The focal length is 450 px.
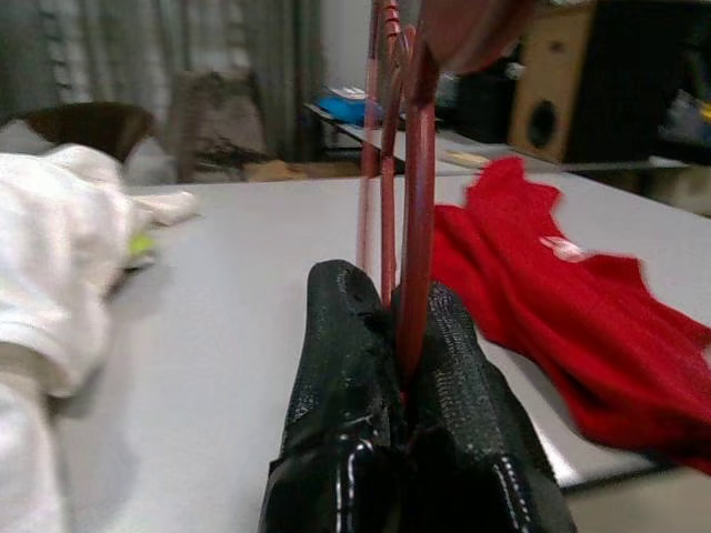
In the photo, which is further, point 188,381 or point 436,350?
point 188,381

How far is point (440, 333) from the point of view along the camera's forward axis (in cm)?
6.8

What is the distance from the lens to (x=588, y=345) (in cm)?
30.4

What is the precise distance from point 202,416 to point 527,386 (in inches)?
8.67

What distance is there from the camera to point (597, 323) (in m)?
0.31

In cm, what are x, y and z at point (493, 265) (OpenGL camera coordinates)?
(13.0, -0.4, -41.9)

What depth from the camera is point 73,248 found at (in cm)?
33.5

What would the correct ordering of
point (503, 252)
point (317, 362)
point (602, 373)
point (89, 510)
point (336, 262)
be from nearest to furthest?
1. point (317, 362)
2. point (336, 262)
3. point (89, 510)
4. point (602, 373)
5. point (503, 252)

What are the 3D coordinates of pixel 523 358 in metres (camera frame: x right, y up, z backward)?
(0.132, -0.075, -0.351)

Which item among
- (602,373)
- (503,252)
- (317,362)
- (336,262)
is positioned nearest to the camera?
(317,362)

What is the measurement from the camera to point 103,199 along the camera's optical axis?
16.04 inches

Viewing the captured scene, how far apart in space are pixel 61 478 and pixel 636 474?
1.047 feet

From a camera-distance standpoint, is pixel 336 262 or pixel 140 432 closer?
pixel 336 262

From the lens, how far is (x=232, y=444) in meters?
0.26

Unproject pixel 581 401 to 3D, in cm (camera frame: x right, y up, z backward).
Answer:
(14.6, -9.0, -28.8)

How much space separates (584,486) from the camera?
0.838 feet

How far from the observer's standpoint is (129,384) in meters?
0.31

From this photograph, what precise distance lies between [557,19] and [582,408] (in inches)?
37.06

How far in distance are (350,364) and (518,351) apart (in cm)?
32.7

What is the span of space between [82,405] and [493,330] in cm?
30.0

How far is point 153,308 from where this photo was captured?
15.84 inches

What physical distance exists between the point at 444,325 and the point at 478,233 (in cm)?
44.0

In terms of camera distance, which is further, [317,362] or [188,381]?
[188,381]
